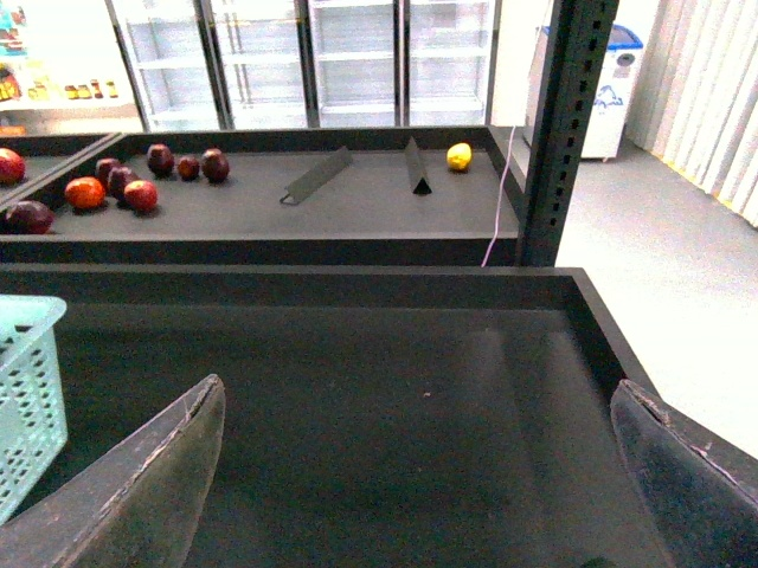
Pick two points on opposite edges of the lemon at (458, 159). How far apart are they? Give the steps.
True size ≈ 8.9 cm
Edges: (458, 142), (458, 172)
Size in pixels = 172 − 142 = 30 px
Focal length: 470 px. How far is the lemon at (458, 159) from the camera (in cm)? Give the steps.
Distance = focal length × true size ÷ size in pixels = 470 × 8.9 ÷ 30 = 139.4 cm
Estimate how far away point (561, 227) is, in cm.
75.4
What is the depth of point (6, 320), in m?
0.497
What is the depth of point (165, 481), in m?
0.076
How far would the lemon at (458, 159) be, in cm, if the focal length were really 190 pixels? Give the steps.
Distance = focal length × true size ÷ size in pixels = 190 × 8.9 ÷ 30 = 56.4 cm
